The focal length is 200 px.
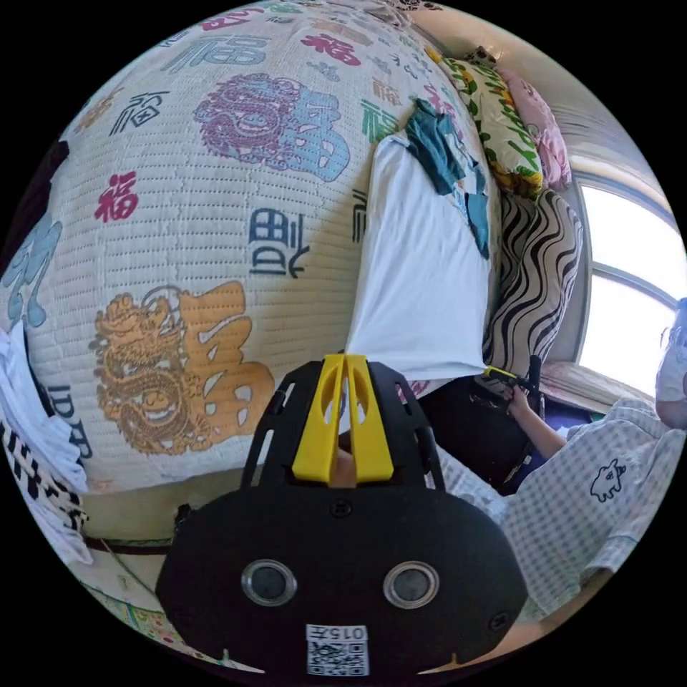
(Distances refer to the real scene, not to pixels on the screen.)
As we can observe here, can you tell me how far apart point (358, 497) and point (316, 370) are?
69 mm

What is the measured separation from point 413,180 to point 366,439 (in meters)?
0.376

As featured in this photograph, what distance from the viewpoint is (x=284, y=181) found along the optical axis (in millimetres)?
151

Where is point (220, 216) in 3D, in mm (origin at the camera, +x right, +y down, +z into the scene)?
(-111, -118, 132)

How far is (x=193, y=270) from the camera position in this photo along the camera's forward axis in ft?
0.444

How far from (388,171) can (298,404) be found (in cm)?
32.2

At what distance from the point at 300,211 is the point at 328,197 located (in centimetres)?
4.2

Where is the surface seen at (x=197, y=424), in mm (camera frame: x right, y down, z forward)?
(-151, 74, 162)

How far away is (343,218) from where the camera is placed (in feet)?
0.674

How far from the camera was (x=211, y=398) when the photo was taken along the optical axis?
170 mm

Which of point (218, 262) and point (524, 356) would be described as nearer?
point (218, 262)

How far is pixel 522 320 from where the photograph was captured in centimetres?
60.8

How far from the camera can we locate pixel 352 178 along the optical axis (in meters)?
0.195

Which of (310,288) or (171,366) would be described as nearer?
(171,366)

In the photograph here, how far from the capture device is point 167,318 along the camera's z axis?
131mm

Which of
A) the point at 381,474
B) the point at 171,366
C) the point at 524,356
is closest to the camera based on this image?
the point at 381,474

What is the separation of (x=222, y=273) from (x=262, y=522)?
0.600 ft

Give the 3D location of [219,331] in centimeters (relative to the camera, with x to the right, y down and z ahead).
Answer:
(-11.7, -1.8, 16.4)

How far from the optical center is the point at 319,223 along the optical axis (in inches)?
7.48

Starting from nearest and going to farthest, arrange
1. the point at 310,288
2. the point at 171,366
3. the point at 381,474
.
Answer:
the point at 381,474 → the point at 171,366 → the point at 310,288

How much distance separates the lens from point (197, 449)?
0.533 ft

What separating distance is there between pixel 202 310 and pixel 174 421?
0.369 feet
